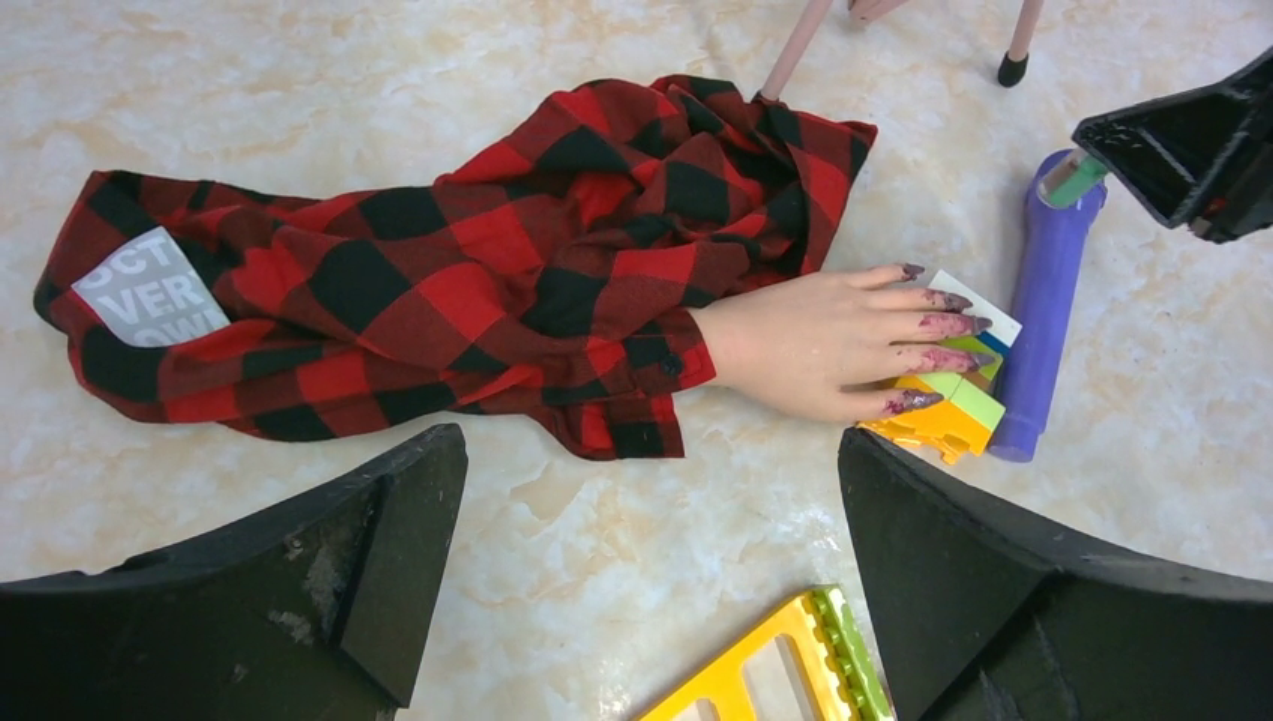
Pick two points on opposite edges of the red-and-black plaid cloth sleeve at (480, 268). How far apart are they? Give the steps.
True size: about 41.6 cm
Endpoints: (47, 268), (817, 268)
Apparent size = 817 - 47 = 770 px
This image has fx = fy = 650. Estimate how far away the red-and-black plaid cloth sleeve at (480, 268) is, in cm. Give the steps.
Depth = focal length * true size / apparent size = 650 * 41.6 / 770 = 35.1 cm
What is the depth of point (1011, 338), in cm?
40.9
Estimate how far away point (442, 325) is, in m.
0.312
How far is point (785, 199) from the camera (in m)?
0.391
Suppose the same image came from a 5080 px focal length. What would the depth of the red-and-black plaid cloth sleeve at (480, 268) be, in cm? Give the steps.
Depth = focal length * true size / apparent size = 5080 * 41.6 / 770 = 274.5 cm
